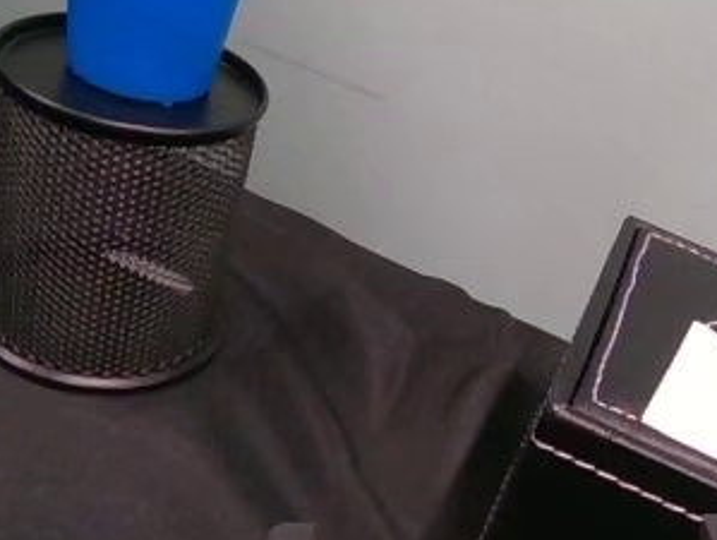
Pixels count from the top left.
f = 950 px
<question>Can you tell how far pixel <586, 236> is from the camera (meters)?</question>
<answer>~0.714 meters</answer>
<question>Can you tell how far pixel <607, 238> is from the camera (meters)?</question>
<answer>~0.708 meters</answer>
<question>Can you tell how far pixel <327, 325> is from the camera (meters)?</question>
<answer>~0.374 meters</answer>
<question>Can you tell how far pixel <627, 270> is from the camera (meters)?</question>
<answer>~0.277 meters</answer>
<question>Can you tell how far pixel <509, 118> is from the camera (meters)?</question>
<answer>~0.698 meters</answer>
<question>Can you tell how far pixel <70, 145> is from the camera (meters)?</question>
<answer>~0.269 meters</answer>
